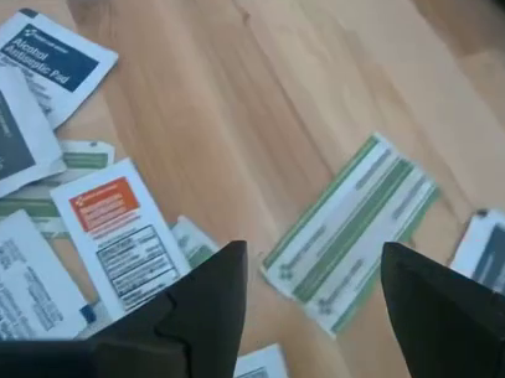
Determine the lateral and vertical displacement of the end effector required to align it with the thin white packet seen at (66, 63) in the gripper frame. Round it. 10 centimetres to the left; 5 centimetres up
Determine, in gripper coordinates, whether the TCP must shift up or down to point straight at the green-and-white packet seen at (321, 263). down
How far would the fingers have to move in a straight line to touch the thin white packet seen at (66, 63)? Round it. 14 centimetres
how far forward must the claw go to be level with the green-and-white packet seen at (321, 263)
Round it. 4 centimetres
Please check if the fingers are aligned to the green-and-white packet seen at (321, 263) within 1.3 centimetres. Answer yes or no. no
